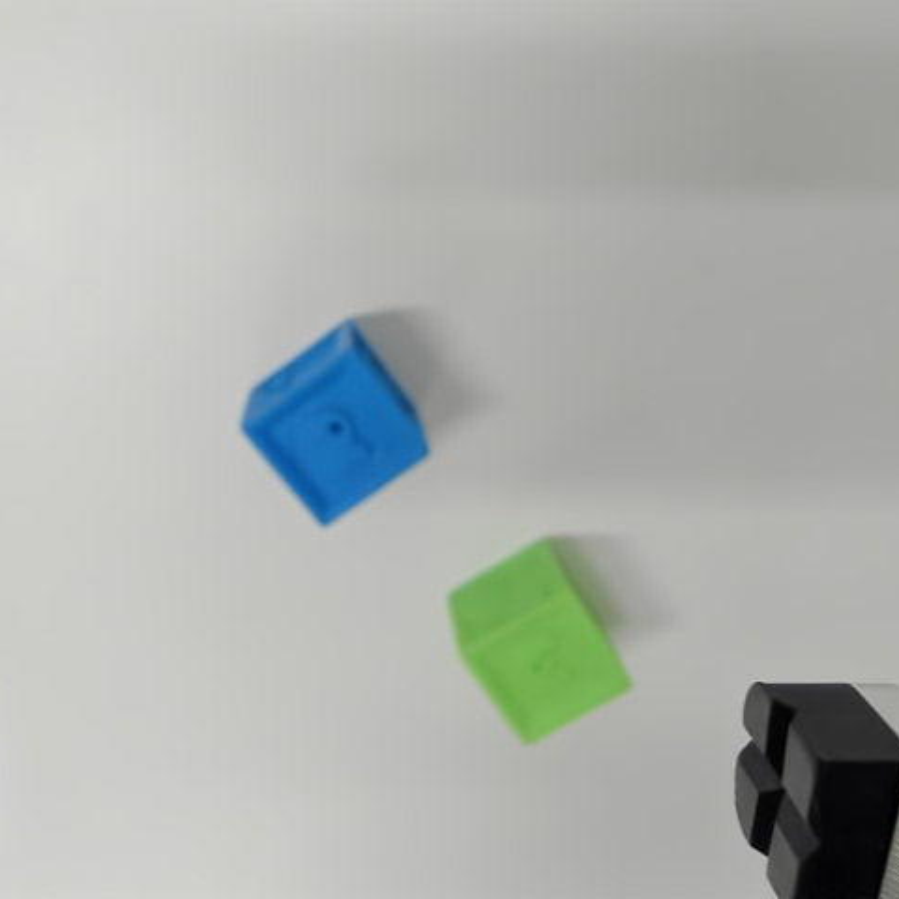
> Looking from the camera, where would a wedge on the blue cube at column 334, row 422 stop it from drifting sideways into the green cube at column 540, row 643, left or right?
right
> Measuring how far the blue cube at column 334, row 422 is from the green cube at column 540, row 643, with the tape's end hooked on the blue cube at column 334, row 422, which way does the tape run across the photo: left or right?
right
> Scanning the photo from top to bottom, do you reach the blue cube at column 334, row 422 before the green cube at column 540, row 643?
yes
